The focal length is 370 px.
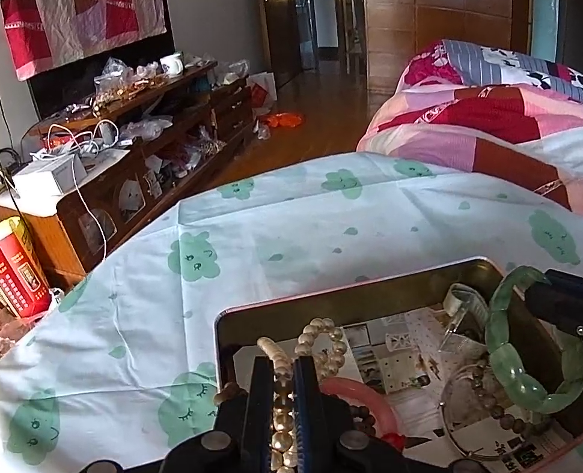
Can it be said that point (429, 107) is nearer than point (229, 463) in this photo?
No

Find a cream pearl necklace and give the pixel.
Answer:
(324, 344)

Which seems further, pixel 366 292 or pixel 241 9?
pixel 241 9

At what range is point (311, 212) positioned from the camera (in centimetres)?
37.3

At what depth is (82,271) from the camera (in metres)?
1.088

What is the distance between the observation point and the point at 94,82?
1.289 m

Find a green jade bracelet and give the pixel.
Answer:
(516, 374)

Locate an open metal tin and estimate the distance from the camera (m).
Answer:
(409, 281), 0.240 m

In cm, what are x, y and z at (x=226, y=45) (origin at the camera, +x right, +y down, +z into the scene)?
(-44.9, -138.6, 238.9)

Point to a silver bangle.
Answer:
(462, 422)

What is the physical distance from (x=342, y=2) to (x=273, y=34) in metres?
1.737

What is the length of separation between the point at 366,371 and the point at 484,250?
17.5 centimetres

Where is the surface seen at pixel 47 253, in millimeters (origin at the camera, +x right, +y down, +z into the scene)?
(-852, 39, 1094)

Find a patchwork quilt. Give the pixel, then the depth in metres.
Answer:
(576,146), 0.572 metres

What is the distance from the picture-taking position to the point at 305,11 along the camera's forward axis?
12.287 feet

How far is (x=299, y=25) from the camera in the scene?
3596mm

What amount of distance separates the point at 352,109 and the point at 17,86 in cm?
225.1

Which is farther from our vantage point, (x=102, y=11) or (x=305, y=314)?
(x=102, y=11)

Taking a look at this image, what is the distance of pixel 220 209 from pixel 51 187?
32.10 inches

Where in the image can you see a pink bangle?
(366, 395)

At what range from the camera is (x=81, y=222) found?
103.9cm

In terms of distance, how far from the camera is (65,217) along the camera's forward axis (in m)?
0.973

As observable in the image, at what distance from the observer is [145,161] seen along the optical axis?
1.401 metres
